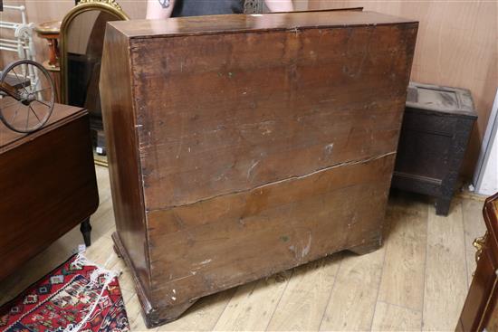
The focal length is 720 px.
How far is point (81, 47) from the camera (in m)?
4.209
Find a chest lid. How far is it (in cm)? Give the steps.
Location: (440, 99)
Endpoints: (407, 93), (474, 107)
Span in the image = sqrt((474 - 407)^2 + (107 - 93)^2) = 68 px
Physical span ≈ 35.0 cm
Distance = focal length * physical span / span in the image = 720 * 35.0 / 68 = 370.6 cm
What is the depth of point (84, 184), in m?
3.229
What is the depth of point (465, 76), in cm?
388.9
